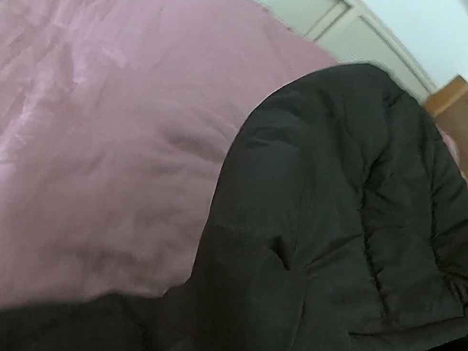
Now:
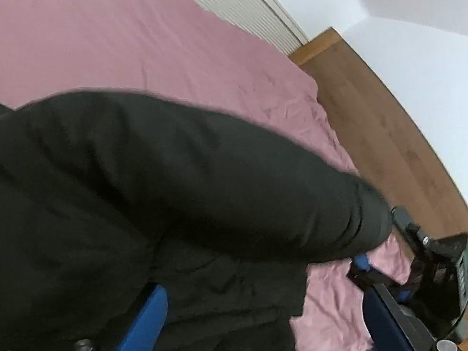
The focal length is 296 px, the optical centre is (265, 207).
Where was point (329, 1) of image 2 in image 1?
[455, 46]
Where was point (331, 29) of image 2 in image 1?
[458, 77]
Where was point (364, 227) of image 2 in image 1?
moved
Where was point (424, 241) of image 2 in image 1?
moved
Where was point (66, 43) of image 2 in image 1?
[214, 138]
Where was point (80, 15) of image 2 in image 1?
[220, 89]
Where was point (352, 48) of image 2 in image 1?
out of view
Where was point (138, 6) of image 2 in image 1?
[279, 69]
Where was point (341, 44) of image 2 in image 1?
out of view
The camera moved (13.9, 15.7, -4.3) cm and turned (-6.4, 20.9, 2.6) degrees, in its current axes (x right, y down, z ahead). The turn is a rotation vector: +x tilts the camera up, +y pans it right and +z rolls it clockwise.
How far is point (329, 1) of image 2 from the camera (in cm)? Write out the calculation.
Same point in image 1: (455, 46)
Lens distortion: too large to triangulate
Depth ~ 135.4 cm
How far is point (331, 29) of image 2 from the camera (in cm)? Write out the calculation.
Same point in image 1: (458, 77)
Lens distortion: too large to triangulate
Depth ~ 152.6 cm
